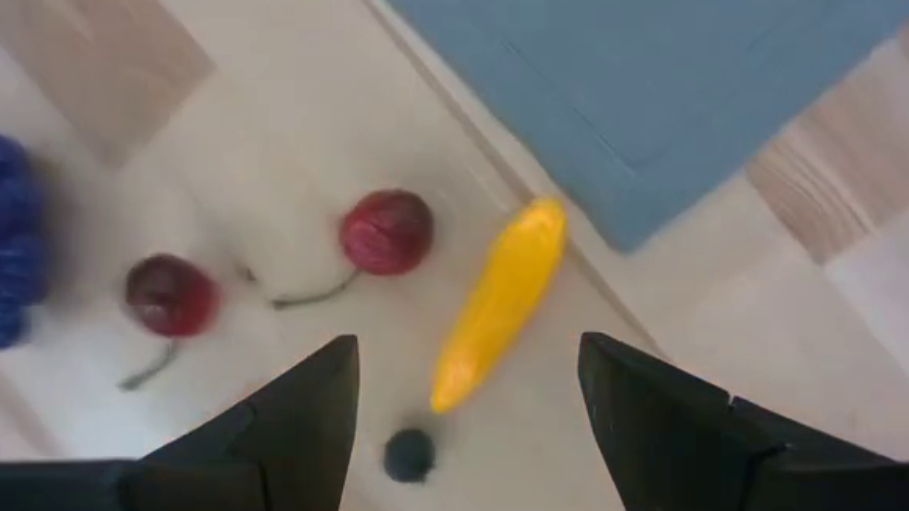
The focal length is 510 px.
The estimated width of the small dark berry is 1.5 centimeters.
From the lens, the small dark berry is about 14.3 centimeters away.
